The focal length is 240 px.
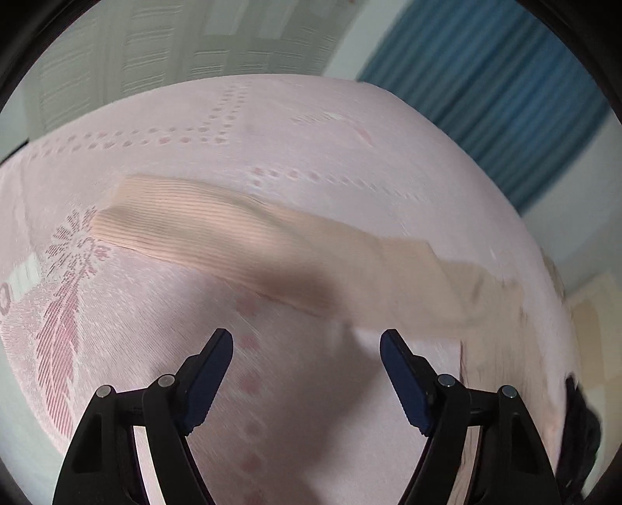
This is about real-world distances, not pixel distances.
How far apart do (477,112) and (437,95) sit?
1.135 feet

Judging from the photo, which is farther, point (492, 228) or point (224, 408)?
point (492, 228)

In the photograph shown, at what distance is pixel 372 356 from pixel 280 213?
0.129m

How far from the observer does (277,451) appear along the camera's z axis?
0.328ft

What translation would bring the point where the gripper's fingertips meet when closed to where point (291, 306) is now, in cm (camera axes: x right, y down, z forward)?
(-1.0, -1.2, 1.9)

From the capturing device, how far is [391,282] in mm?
199

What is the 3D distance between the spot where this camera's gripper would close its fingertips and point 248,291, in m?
0.043

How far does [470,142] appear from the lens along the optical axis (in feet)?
4.533

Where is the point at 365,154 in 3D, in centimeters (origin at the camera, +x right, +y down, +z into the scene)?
(8.9, -17.7, 32.9)

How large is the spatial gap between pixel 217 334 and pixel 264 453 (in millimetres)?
70

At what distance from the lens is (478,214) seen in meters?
0.474

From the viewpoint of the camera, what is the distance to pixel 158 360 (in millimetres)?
100

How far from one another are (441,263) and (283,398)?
0.783 feet

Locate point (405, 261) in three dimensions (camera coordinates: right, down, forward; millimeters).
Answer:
(99, -9, 225)

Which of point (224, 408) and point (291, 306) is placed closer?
point (224, 408)

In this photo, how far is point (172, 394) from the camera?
61mm

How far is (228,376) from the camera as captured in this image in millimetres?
113

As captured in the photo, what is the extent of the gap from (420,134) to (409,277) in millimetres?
711

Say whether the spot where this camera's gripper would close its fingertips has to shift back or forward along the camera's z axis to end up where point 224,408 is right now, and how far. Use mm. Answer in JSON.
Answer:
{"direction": "back", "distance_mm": 28}

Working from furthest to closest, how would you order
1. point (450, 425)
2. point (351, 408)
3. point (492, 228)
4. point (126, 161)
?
1. point (492, 228)
2. point (126, 161)
3. point (351, 408)
4. point (450, 425)

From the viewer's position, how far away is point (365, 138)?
374mm

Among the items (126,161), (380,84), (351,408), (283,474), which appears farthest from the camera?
(380,84)

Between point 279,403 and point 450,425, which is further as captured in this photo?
point 279,403

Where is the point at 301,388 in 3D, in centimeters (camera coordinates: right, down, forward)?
(-0.3, 6.7, 12.5)

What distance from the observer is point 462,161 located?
82.6cm

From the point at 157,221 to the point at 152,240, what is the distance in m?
0.016

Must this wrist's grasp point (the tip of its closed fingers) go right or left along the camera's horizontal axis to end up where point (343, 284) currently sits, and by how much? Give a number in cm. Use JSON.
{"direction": "right", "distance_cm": 2.7}
